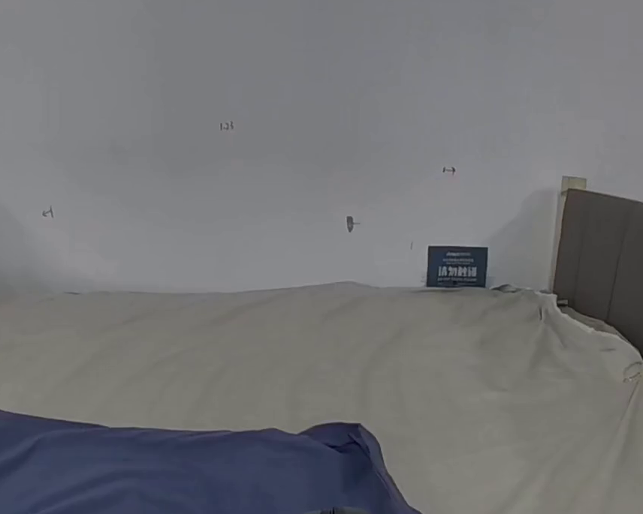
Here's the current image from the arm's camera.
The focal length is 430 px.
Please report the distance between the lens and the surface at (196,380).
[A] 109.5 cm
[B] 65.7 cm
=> [B] 65.7 cm
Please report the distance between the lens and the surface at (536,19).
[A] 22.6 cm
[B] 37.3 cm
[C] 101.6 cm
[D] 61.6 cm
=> [C] 101.6 cm
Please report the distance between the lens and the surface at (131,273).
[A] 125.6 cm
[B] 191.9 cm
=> [A] 125.6 cm
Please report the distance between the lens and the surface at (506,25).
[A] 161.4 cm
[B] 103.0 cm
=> [B] 103.0 cm
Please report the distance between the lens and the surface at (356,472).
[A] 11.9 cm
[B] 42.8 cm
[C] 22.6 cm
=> [B] 42.8 cm
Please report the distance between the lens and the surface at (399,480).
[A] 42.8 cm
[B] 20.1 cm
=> [A] 42.8 cm
